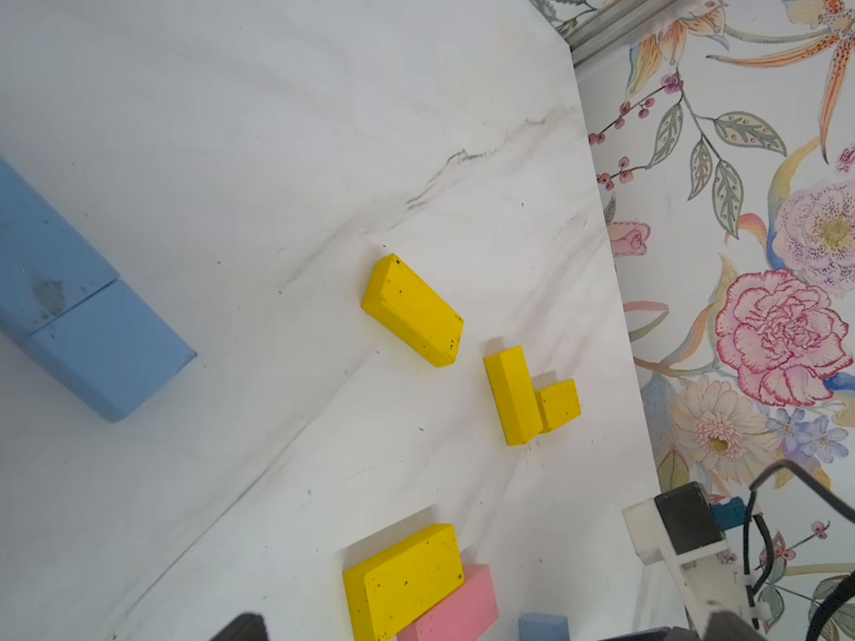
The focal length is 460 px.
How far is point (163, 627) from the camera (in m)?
0.147
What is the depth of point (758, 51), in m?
0.532
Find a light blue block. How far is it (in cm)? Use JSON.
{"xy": [112, 352], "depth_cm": 13.6}
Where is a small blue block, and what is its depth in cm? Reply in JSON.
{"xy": [545, 634], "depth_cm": 28.3}
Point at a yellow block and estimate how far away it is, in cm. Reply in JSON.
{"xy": [397, 583], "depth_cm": 20.4}
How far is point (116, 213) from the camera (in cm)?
15.5
